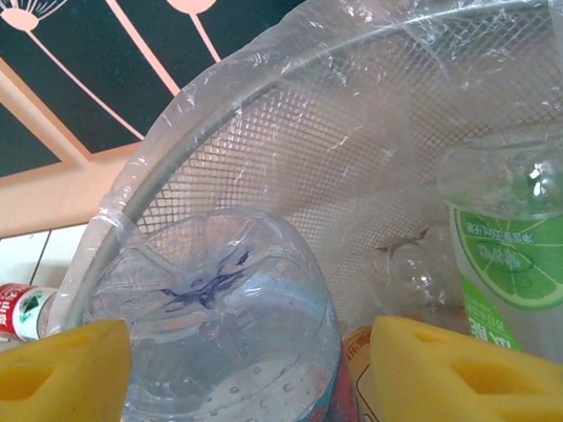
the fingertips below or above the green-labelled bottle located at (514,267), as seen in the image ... below
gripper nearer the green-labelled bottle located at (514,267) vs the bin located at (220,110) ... the bin
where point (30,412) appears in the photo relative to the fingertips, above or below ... below
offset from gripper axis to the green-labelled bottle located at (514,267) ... right by 4.3 inches; down by 1.2 inches
